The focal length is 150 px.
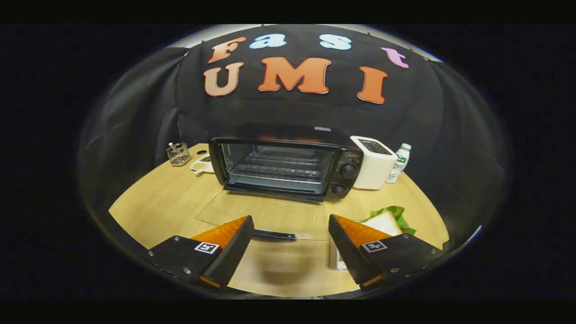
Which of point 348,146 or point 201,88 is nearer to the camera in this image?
point 348,146

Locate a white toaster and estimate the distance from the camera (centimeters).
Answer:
[373, 162], 38.4 centimeters

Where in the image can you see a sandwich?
(387, 219)

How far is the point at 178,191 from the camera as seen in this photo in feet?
1.293

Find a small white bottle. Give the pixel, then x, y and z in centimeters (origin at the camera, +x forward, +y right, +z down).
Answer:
[399,162], at (43.1, 39.3, -2.2)

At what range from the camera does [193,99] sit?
79.4cm

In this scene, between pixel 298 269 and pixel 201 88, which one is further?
pixel 201 88

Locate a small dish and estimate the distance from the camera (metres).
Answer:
[201, 165], 0.565 metres

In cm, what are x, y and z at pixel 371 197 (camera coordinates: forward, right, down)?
(42.6, 26.4, 11.3)

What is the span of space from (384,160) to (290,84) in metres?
0.649

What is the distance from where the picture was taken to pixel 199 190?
0.416m

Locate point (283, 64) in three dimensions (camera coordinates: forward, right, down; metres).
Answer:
(0.612, -0.046, -0.649)

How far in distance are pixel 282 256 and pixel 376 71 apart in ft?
3.275

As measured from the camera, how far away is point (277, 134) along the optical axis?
0.365 meters

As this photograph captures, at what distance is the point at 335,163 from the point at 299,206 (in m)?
0.166

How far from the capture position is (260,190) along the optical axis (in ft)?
1.319

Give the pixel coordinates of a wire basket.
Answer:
(178, 155)

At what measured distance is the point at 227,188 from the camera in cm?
39.7

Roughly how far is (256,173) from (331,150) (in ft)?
0.830

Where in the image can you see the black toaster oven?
[288, 164]

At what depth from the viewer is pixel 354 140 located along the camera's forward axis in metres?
0.491

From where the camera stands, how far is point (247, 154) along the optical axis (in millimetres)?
513

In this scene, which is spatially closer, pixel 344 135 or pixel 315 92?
pixel 344 135
